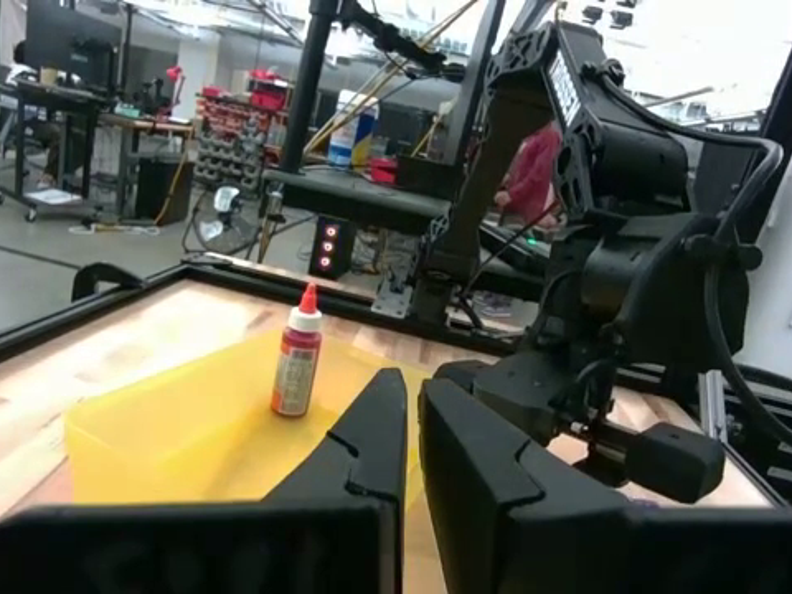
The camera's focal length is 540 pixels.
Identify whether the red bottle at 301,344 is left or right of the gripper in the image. That's left.
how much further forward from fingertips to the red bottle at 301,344 13.0 inches forward.
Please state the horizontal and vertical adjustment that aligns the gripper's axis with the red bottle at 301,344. Move the gripper 2.8 inches left and 5.4 inches down.
